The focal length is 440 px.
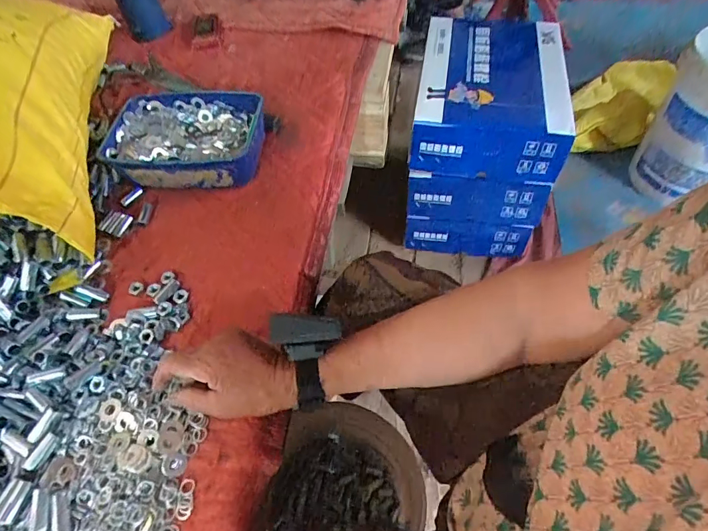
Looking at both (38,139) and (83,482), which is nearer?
(83,482)

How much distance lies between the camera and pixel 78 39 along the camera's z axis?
0.662m

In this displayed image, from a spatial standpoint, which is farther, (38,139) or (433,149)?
(433,149)

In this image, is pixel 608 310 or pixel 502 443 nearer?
pixel 608 310

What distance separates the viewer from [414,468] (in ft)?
2.460

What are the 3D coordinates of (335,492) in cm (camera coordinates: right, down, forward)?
(-3.0, 37.0, 71.7)

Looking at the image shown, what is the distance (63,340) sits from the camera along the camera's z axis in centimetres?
46.8

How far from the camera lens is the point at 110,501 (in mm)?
383

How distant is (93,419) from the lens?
1.383 ft

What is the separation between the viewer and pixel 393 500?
28.46 inches

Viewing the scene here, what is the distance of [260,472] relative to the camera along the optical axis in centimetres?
42.3

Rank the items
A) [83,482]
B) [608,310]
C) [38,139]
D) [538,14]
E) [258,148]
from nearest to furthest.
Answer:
[608,310] → [83,482] → [38,139] → [258,148] → [538,14]

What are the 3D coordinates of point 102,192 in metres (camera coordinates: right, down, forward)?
(-0.341, -0.099, 0.597)

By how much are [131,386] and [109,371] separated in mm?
32

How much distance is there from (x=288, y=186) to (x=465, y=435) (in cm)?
39.3

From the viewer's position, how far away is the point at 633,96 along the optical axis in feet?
3.869

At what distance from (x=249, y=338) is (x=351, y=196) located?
59.9cm

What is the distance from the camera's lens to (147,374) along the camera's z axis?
449mm

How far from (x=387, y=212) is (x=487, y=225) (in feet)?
0.758

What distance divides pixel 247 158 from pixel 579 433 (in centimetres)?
46.9

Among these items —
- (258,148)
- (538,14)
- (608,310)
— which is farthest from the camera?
(538,14)

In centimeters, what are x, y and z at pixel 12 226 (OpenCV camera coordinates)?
(-37.7, -4.3, 48.5)

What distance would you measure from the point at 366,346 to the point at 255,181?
0.296 m
